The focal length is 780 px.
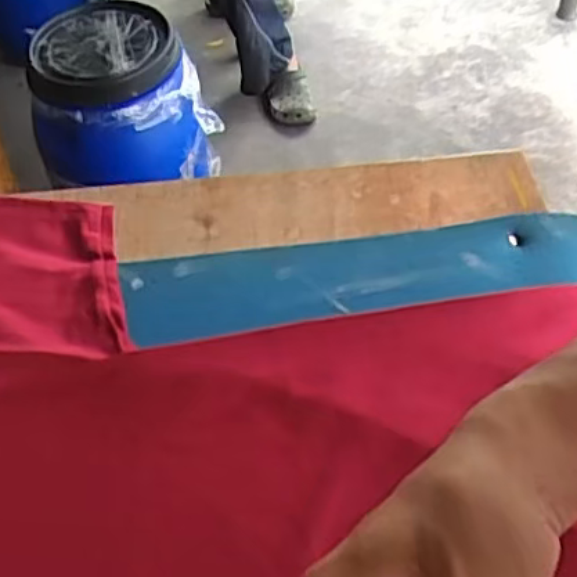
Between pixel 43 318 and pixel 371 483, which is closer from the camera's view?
pixel 371 483

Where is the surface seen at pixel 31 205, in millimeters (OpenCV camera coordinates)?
(-196, -63, 576)

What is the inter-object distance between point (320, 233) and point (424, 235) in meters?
0.07

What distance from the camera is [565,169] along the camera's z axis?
1.76 meters

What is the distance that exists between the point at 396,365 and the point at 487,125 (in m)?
1.49

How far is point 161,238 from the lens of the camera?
56.0 centimetres

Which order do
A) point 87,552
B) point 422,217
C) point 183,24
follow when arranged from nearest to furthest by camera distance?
point 87,552
point 422,217
point 183,24

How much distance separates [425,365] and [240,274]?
135 millimetres

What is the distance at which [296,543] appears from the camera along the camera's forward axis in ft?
1.41

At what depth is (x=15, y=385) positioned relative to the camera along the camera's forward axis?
1.550ft

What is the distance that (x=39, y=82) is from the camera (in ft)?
3.98

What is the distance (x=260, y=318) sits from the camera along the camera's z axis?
52.5 cm

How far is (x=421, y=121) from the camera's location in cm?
186.5

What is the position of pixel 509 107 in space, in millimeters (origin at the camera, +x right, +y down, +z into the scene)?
(525, -434, 1872)

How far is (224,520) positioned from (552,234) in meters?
0.29

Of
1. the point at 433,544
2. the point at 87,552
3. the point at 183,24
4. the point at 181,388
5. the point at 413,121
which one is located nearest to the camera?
the point at 433,544

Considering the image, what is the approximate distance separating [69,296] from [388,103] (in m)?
1.49

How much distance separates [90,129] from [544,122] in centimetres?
109.7

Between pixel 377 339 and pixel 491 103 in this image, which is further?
pixel 491 103

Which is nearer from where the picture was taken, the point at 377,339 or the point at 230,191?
the point at 377,339

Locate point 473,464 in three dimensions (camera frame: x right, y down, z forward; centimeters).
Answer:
(6.2, 5.8, 28.1)

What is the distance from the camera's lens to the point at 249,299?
526mm

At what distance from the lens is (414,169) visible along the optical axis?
598 millimetres
